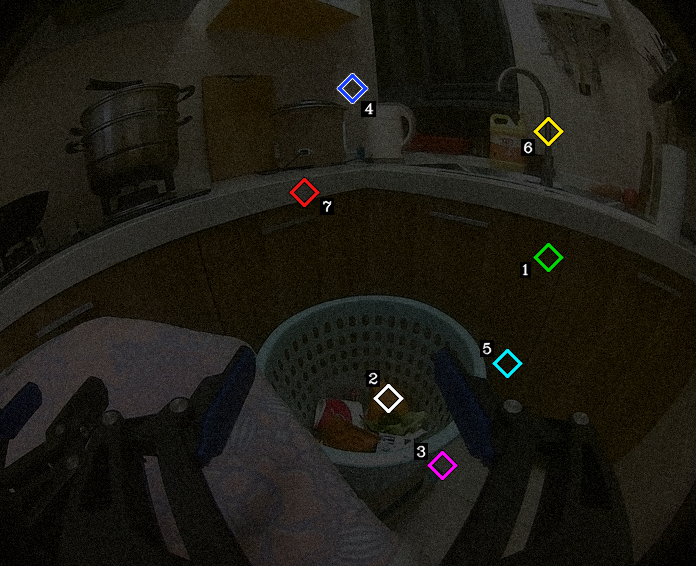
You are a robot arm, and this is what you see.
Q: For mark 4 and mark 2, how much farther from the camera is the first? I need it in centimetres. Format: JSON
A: {"result_cm": 56.7}
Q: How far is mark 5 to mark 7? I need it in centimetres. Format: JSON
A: {"result_cm": 63.3}
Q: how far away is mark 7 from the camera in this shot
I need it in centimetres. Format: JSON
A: {"result_cm": 54.7}
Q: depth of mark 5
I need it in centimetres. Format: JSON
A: {"result_cm": 56.5}
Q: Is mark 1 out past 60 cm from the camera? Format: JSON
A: {"result": false}
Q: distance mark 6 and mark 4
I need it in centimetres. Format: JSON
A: {"result_cm": 84.3}
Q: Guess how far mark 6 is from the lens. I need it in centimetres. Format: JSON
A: {"result_cm": 55.2}
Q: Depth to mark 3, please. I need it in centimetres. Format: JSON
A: {"result_cm": 64.0}
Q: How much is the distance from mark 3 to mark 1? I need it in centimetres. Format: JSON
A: {"result_cm": 64.9}
